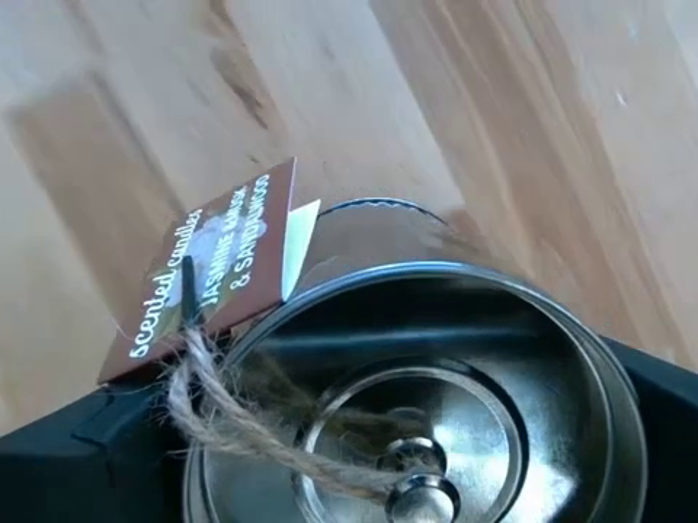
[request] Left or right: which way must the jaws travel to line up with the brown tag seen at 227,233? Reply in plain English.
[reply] Relative to the end effector, the brown tag seen at 227,233 falls on the left.
